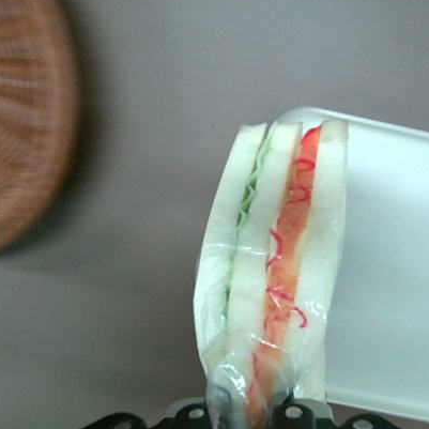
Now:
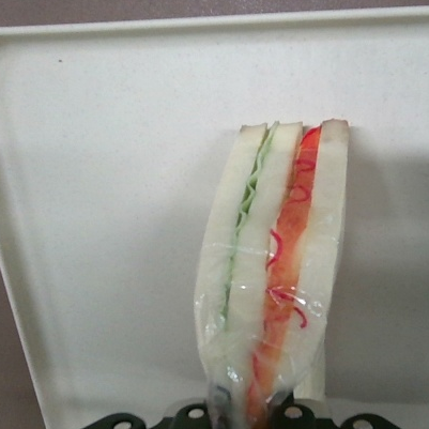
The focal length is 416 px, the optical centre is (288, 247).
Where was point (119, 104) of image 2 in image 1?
[364, 160]
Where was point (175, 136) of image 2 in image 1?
[391, 185]
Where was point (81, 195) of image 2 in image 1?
hidden
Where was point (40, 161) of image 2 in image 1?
hidden
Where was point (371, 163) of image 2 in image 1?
out of view
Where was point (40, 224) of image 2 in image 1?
hidden
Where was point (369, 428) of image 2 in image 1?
on the gripper
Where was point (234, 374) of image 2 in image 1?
moved
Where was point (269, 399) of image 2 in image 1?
moved
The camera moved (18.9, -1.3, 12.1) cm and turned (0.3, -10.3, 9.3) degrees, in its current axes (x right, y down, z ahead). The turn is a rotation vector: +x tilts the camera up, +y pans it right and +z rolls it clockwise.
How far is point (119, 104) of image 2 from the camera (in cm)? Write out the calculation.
Match in image 1: (364, 160)
Lens distortion: small
Corrected for the turn = (364, 160) rotated by (-0.3, 10.3, -9.3) degrees = (428, 140)
Disparity in x = 428 - 119 = 309 px
Pixels from centre = 428 - 288 = 140 px
Depth = (focal length * move right - pixels from centre * move ahead) / disparity = (416 * 18.9 - 140 * 12.1) / 309 = (7862.4 - 1694) / 309 = 6168.4 / 309 = 20.0 cm
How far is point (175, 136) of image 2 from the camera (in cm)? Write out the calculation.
Match in image 1: (391, 185)
Lens distortion: small
Corrected for the turn = (391, 185) rotated by (-0.3, 10.3, -9.3) degrees = (462, 160)
Disparity in x = 462 - 175 = 287 px
Pixels from centre = 462 - 288 = 174 px
Depth = (focal length * move right - pixels from centre * move ahead) / disparity = (416 * 18.9 - 174 * 12.1) / 287 = (7862.4 - 2105.4) / 287 = 5757 / 287 = 20.1 cm
